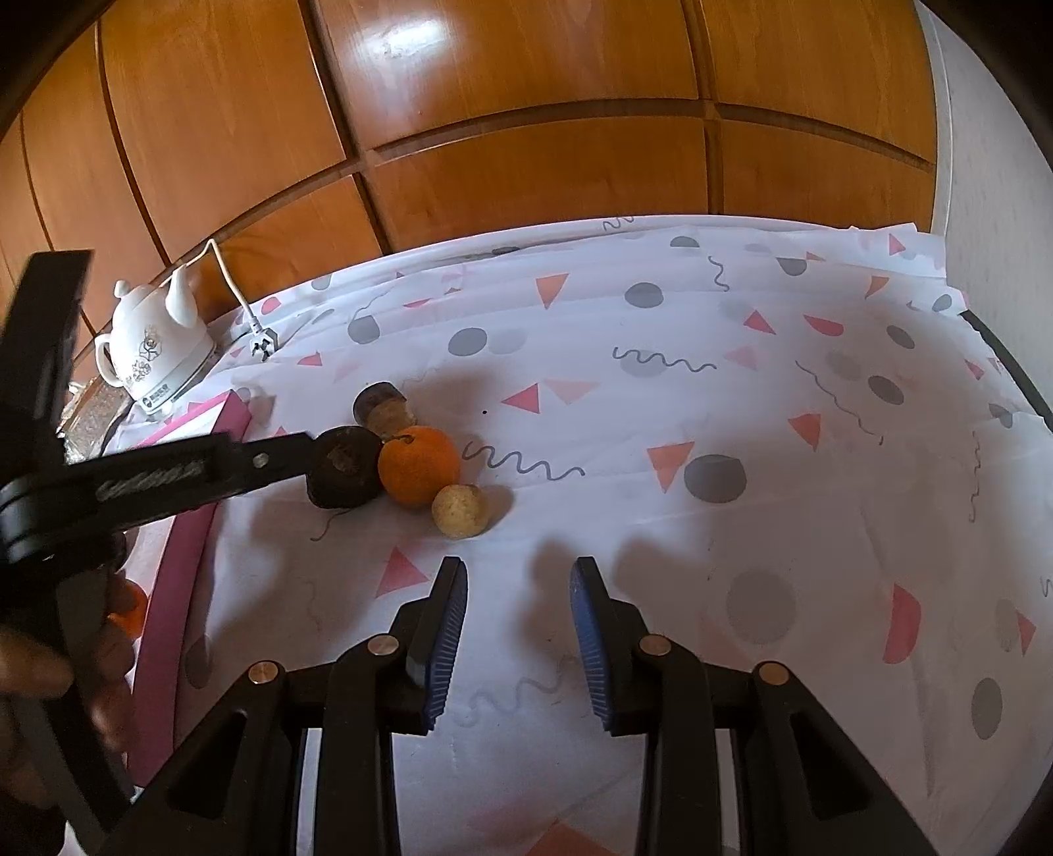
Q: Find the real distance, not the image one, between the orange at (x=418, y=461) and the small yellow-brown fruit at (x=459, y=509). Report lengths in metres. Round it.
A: 0.03 m
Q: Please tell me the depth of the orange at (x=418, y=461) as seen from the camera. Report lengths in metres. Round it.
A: 0.18 m
